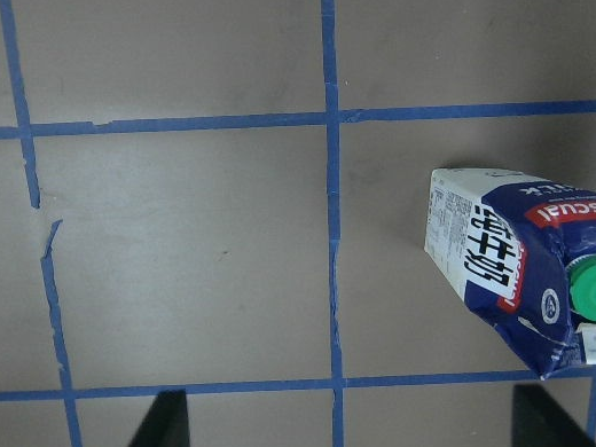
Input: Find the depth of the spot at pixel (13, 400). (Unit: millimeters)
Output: around 497 mm
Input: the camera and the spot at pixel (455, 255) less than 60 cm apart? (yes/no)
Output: yes
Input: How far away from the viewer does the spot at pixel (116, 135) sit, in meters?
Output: around 0.427 m
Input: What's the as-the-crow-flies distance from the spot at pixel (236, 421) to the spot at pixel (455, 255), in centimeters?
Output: around 27.0 cm
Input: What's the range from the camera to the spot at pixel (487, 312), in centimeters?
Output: around 32.0 cm
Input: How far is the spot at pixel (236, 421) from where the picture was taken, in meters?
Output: around 0.503 m
